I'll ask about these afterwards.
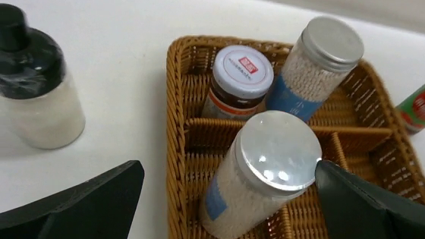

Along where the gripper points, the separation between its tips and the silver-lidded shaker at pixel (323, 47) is 13.9cm.
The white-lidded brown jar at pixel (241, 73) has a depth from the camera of 28.9cm.
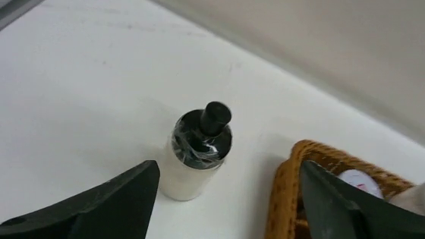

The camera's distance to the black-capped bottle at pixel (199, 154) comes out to 27.0cm.
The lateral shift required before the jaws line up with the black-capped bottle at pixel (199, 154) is 3.0cm left.
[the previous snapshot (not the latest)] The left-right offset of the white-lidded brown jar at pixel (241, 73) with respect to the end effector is 0.9cm right.
